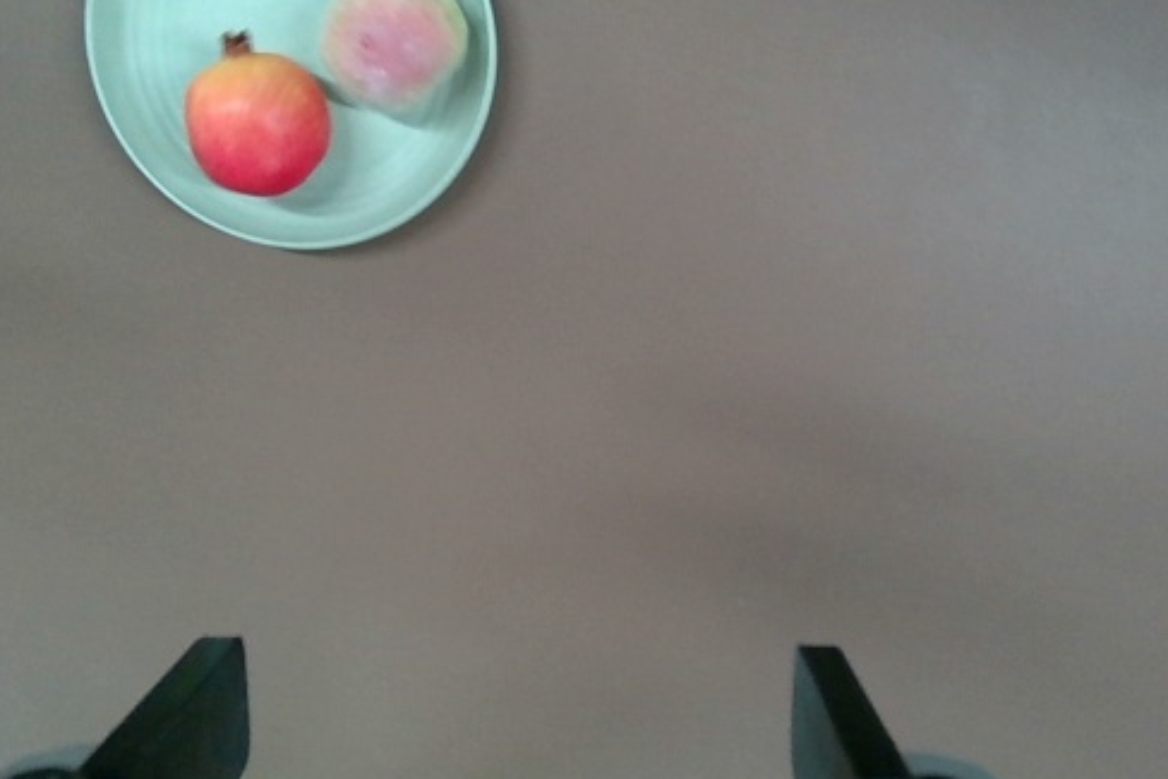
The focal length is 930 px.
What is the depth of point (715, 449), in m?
0.599
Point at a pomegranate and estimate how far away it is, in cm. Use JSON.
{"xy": [257, 111], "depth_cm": 43.1}
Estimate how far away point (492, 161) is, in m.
0.557
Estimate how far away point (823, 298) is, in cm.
58.1
